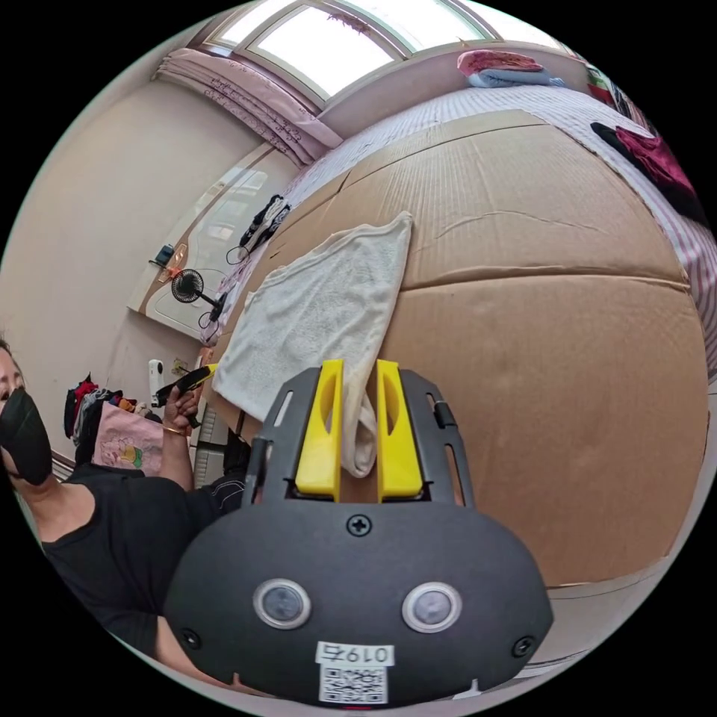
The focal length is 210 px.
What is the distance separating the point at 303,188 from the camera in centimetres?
147.7

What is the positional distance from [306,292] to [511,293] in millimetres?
416

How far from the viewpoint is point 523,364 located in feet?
0.588

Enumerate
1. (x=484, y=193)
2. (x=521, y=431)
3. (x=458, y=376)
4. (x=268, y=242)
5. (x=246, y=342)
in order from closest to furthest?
1. (x=521, y=431)
2. (x=458, y=376)
3. (x=484, y=193)
4. (x=246, y=342)
5. (x=268, y=242)

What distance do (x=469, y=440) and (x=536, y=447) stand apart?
6.9 centimetres

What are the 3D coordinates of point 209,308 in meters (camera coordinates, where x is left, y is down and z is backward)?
(1.338, -0.510, -1.535)

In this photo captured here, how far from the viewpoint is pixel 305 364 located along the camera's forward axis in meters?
0.375

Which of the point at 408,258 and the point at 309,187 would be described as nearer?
the point at 408,258

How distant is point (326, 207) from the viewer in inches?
29.10

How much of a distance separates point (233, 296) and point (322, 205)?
2.669 ft

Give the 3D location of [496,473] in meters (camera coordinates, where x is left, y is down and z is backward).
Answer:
(-0.130, 0.103, -0.163)

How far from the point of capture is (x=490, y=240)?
0.790 feet

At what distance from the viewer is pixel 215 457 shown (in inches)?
51.05

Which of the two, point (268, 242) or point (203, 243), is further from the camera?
point (203, 243)

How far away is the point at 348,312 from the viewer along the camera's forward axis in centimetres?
35.1

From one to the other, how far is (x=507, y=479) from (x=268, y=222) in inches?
71.82

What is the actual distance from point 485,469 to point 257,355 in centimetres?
56.4

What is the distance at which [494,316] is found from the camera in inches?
8.40

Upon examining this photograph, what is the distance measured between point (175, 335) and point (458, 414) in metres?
2.264

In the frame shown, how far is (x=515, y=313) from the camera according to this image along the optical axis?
0.648 ft

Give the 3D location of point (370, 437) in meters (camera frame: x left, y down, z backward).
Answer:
(-0.012, 0.086, -0.250)

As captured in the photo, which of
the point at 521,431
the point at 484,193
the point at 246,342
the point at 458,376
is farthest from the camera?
the point at 246,342

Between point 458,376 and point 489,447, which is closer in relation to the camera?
point 489,447
